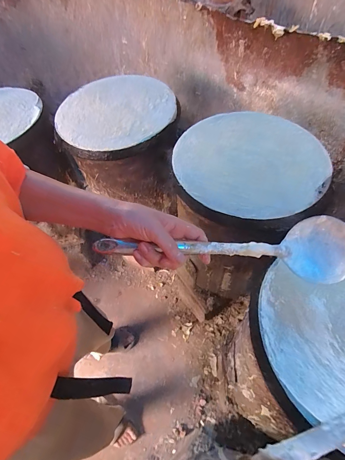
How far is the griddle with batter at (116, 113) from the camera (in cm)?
81.7
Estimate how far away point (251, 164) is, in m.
0.639
